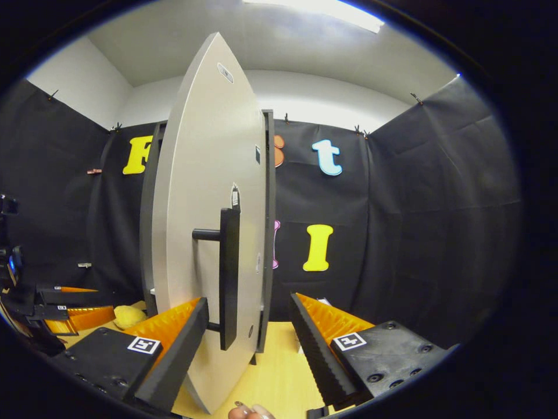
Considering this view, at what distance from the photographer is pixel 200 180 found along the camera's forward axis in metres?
0.157

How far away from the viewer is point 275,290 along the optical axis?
3.001ft

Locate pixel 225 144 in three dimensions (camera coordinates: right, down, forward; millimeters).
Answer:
(-63, -93, 211)

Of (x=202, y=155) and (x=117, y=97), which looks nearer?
(x=202, y=155)

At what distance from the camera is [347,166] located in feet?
3.334

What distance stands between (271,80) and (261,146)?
4.283 feet

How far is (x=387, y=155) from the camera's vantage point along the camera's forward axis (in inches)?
34.02

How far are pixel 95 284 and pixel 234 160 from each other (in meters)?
1.248

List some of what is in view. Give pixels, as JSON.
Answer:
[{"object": "dark straight bar handle", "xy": [228, 273]}]

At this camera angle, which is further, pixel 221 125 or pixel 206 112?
pixel 221 125

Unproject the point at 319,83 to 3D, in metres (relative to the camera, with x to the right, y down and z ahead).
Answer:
(0.409, -1.181, 1.206)

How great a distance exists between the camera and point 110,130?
864mm

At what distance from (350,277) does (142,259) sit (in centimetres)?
102.3

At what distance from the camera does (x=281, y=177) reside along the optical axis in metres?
0.988

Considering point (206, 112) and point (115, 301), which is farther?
point (115, 301)

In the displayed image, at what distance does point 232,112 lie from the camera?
0.760ft

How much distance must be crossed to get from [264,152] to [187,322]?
1.358 ft

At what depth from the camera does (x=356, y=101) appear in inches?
46.39
